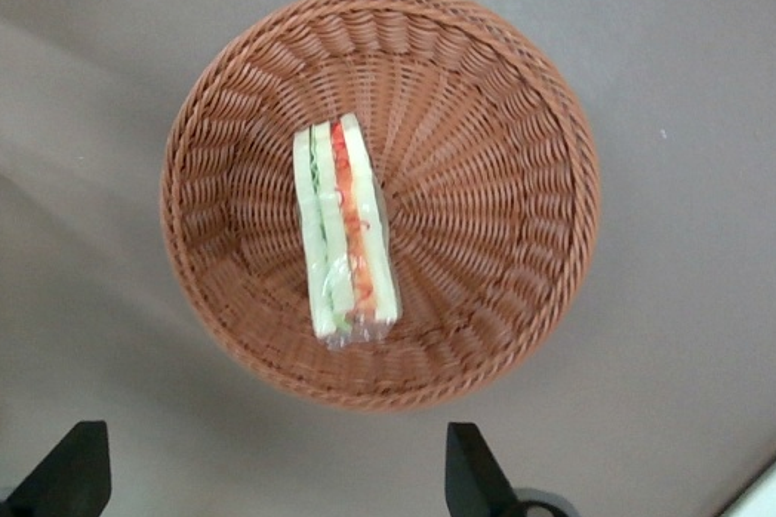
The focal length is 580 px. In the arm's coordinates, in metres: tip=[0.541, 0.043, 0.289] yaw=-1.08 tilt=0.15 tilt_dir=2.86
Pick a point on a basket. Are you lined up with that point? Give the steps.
Basket: pixel (499, 122)
Going straight down, the gripper lands at: (335, 246)
Error right in the image ≈ 0.109 m
Error up in the image ≈ 0.069 m
Image right, in the arm's axes = (cos(yaw), sin(yaw)) = (cos(-1.08), sin(-1.08)) = (0.471, -0.882)
Image up, in the arm's axes = (-sin(yaw), cos(yaw)) = (0.882, 0.471)
Move = error right * image right + error up * image up = 0.109 * (0.471, -0.882) + 0.069 * (0.882, 0.471) = (0.112, -0.064) m
Target = tip + move = (0.541, 0.043) + (0.112, -0.064) = (0.653, -0.021) m
Length of the move = sqrt(0.112^2 + (-0.064)^2) = 0.129 m
Lined up (within 0.02 m)? 0.129 >= 0.02, so no
